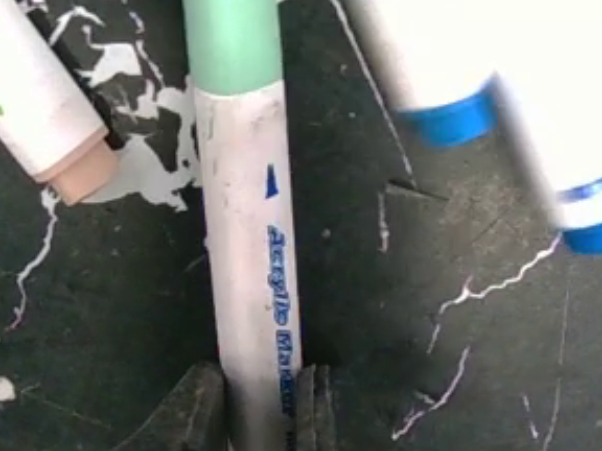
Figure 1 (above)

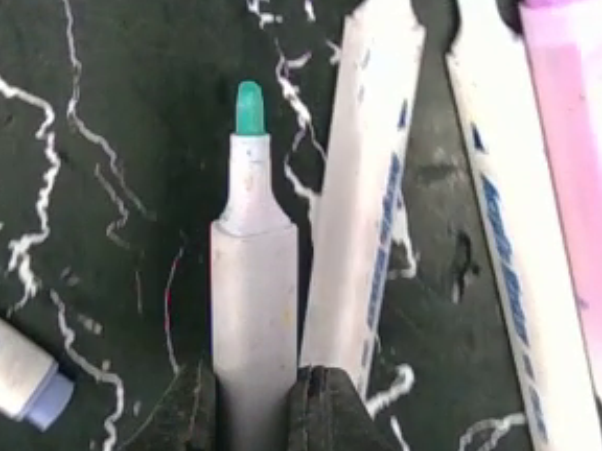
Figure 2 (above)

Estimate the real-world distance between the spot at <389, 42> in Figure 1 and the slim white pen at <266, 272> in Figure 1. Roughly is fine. 0.04 m
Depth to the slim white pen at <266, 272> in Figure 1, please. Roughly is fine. 0.13 m
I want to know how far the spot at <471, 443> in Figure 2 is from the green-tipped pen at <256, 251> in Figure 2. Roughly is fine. 0.08 m
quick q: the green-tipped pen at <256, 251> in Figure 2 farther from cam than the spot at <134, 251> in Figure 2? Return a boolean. false
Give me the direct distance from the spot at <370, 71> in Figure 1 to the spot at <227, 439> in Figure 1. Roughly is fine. 0.06 m
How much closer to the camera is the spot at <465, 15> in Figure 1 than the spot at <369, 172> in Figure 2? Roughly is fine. 0.03 m
